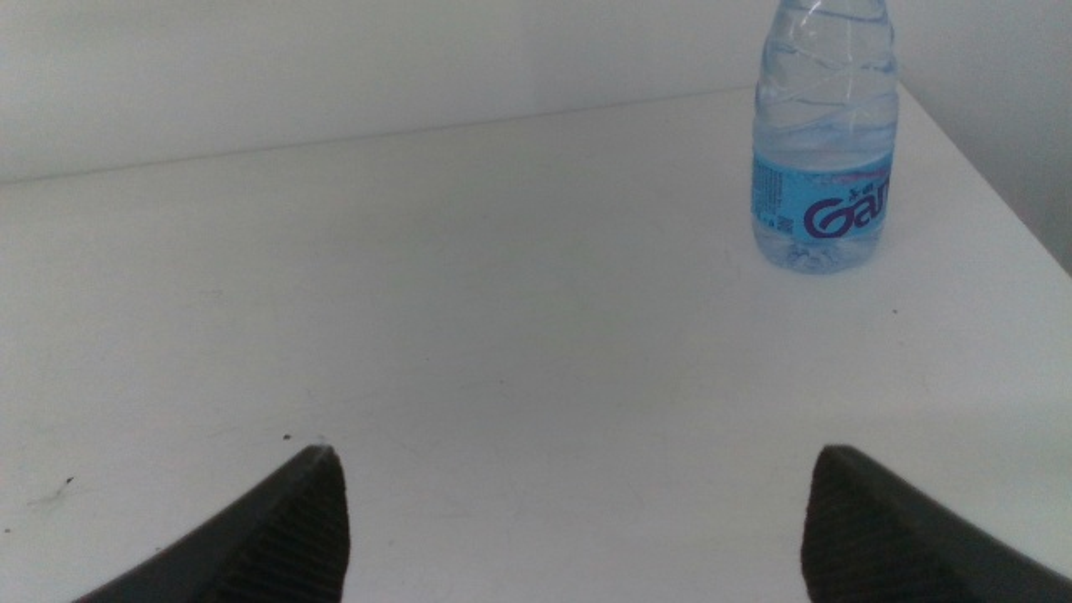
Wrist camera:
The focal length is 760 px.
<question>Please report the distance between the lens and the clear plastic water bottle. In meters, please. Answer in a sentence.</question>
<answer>Seen from the camera, the clear plastic water bottle lies at a depth of 0.336 meters.</answer>
